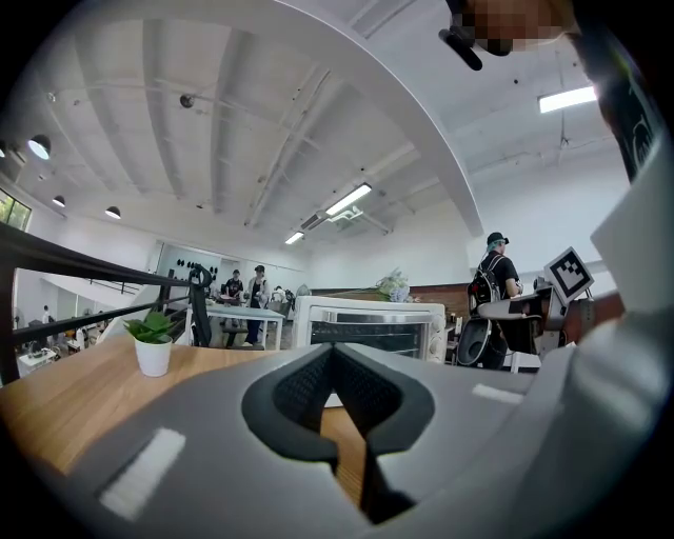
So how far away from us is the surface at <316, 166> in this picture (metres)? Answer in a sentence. That's 2.90 metres.
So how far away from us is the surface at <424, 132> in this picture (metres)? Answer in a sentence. That's 0.82 metres.
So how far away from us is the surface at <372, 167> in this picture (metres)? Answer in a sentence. That's 2.68 metres.
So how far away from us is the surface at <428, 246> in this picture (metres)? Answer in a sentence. That's 2.98 metres.
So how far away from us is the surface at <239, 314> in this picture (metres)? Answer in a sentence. That's 1.76 metres.
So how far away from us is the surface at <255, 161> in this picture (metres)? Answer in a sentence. That's 2.88 metres.
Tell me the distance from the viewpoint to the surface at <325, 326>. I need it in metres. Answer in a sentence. The depth is 0.36 metres.
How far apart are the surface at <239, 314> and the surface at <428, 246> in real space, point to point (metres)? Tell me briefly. Approximately 3.49 metres.
